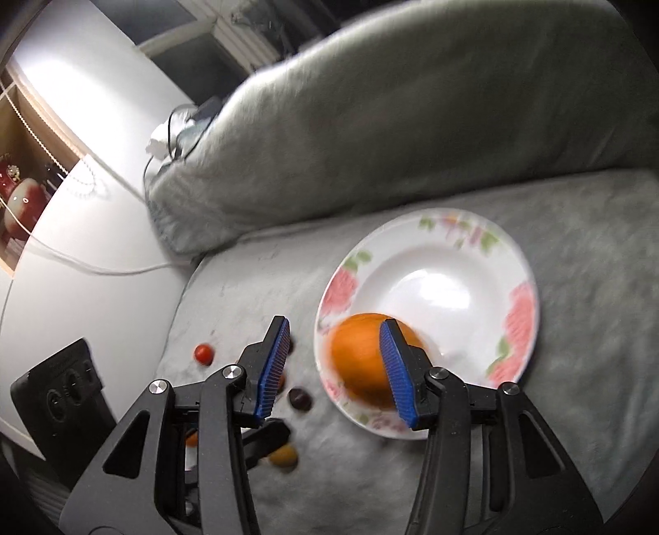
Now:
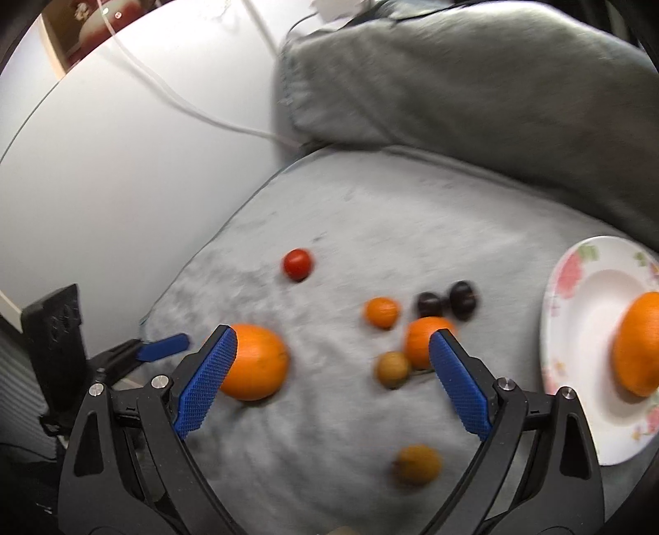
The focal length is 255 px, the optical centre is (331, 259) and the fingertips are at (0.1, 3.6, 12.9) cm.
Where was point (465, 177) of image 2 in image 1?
[287, 239]
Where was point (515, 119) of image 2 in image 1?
[280, 185]
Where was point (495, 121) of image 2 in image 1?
[272, 194]
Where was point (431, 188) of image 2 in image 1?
[265, 262]
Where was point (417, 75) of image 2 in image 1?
[215, 190]
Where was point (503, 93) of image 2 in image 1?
[261, 174]
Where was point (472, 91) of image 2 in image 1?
[246, 185]
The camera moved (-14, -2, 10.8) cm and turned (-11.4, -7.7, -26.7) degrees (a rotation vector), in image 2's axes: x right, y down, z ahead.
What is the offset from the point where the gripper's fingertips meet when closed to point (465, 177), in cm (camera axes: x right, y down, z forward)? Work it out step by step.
Match in image 1: (287, 239)
Lens distortion: too large to triangulate
Depth: about 26.1 cm
Right of the camera: about 16.0 cm
Down from the camera: about -9.8 cm
Offset = (right, down, depth) - fingertips = (16.0, -9.8, 26.1) - (0.1, 3.6, 12.9) = (15.9, -13.4, 13.2) cm
If I closed now, would that point be between the fingertips? no
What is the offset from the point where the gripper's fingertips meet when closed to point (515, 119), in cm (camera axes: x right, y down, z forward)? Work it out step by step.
Match in image 1: (280, 185)
Lens distortion: too large to triangulate
Depth: about 16.7 cm
Right of the camera: about 17.7 cm
Down from the camera: about -13.5 cm
Offset = (right, down, depth) - fingertips = (17.7, -13.5, 16.7) - (0.1, 3.6, 12.9) = (17.6, -17.1, 3.8) cm
If I closed now, would that point be between the fingertips? no
